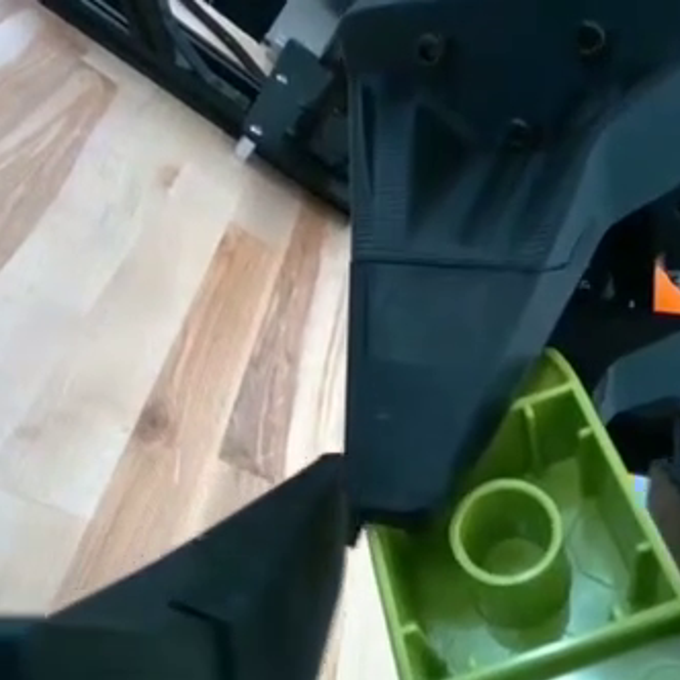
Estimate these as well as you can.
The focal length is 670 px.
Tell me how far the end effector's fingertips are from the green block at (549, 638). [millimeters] ~30mm
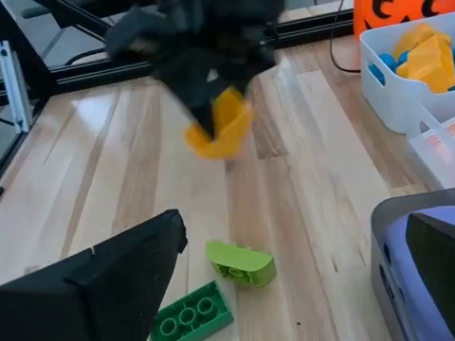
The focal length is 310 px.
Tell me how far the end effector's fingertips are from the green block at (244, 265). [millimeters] ~167mm
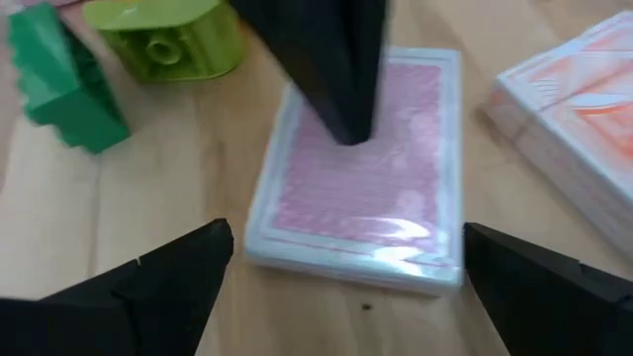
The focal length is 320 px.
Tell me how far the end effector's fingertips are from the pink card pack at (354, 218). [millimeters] ~9mm
